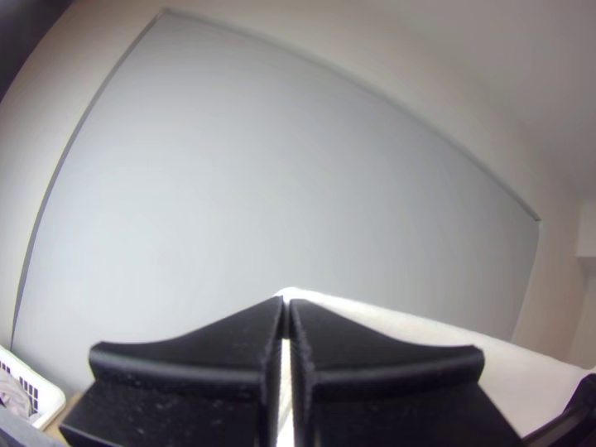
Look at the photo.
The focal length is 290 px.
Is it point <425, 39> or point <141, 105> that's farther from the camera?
Point <425, 39> is farther.
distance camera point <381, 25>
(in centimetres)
About 92.0 cm from the camera.
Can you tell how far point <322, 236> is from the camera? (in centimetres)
It's roughly 81.2 cm from the lens.
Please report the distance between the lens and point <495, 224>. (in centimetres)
Maybe 94.5 cm.
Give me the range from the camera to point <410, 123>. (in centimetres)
91.5 cm from the camera.
